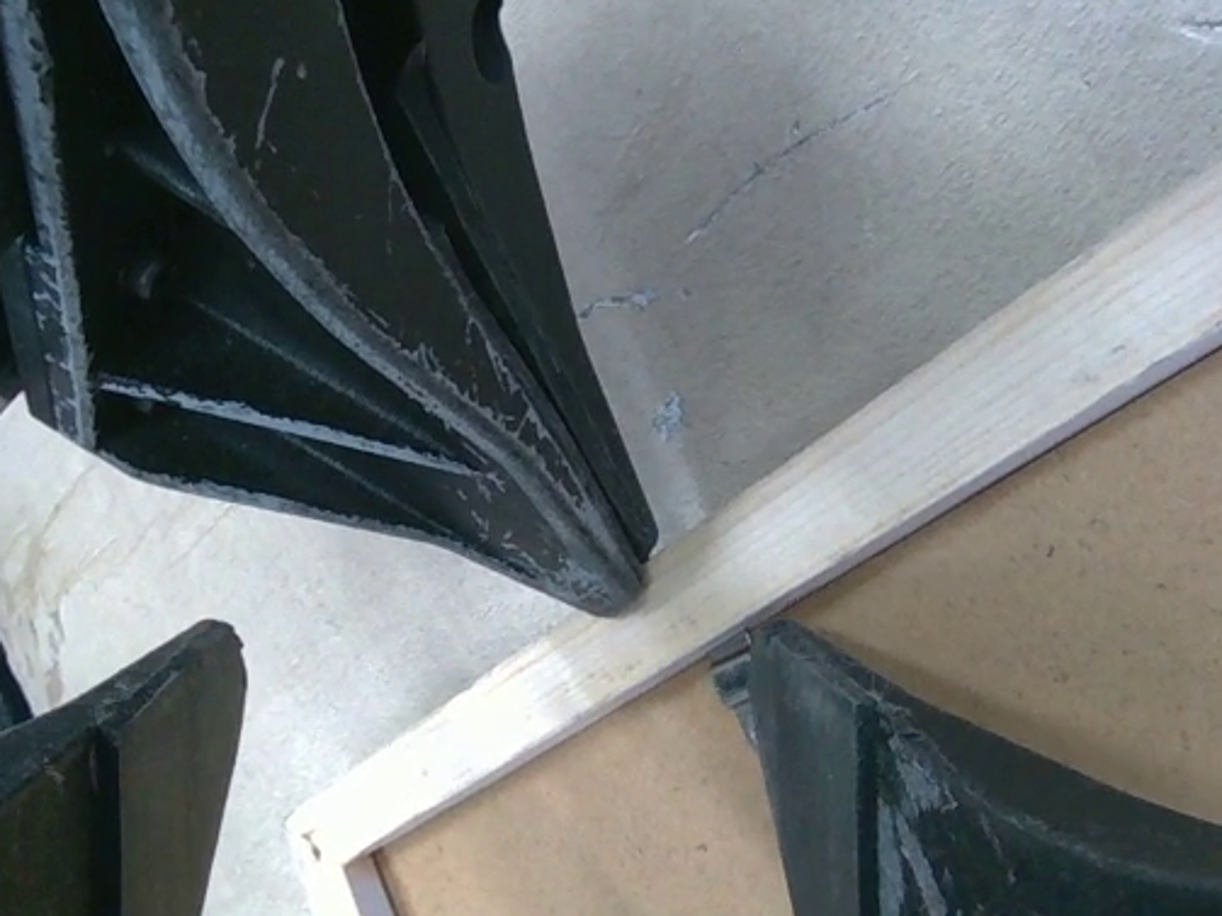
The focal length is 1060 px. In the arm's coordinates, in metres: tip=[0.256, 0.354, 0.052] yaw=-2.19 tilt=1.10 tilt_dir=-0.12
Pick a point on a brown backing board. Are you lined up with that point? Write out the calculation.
Brown backing board: pixel (1206, 606)
Going straight down, the gripper lands at: (652, 623)
Error right in the picture ≈ 0.080 m
Error up in the picture ≈ 0.007 m
Picture right, in the arm's axes = (cos(yaw), sin(yaw)) = (cos(-2.19), sin(-2.19)) = (-0.580, -0.814)
Picture up, in the arm's axes = (-sin(yaw), cos(yaw)) = (0.814, -0.580)
Move = error right · picture right + error up · picture up = 0.080 · (-0.580, -0.814) + 0.007 · (0.814, -0.580) = (-0.041, -0.069) m
Goal = tip + move = (0.256, 0.354) + (-0.041, -0.069) = (0.215, 0.285) m
Distance to move = √((-0.041)² + (-0.069)²) = 0.080 m
Lined up (within 0.02 m)? 0.080 ≥ 0.02, so no
